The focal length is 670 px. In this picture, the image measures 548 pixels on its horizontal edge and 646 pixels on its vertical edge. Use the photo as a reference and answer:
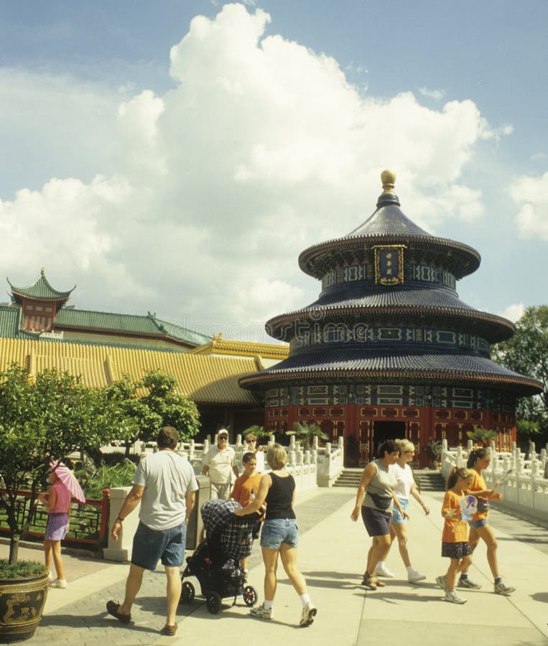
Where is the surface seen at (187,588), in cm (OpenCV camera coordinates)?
(-96, 297, 746)

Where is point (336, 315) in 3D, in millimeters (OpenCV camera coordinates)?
(3502, -423, 37406)

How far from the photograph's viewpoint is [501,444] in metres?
36.4

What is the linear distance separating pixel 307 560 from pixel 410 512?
953cm

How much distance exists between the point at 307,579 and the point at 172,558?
2.93m

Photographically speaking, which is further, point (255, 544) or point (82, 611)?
point (255, 544)

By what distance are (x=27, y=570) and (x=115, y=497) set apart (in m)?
3.59

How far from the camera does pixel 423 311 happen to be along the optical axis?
3553cm

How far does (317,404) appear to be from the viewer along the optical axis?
120 ft

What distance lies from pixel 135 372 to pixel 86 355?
3.67m

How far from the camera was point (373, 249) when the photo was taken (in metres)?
39.5

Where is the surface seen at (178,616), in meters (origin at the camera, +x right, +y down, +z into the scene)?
(-1.01, 3.09, 7.04)

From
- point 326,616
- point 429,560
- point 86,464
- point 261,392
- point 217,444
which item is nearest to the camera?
point 326,616

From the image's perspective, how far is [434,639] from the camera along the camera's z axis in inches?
250

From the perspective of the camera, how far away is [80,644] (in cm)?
603

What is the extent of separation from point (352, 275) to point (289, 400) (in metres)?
8.74

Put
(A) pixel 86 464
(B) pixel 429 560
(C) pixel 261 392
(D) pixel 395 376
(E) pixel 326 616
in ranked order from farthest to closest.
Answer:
1. (C) pixel 261 392
2. (D) pixel 395 376
3. (A) pixel 86 464
4. (B) pixel 429 560
5. (E) pixel 326 616

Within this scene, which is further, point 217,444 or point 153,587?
point 217,444

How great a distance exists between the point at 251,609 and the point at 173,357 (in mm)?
40637

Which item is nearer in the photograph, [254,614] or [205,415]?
[254,614]

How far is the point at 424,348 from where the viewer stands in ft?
120

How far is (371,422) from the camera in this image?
3516cm

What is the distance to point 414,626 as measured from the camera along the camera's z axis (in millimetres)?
6781
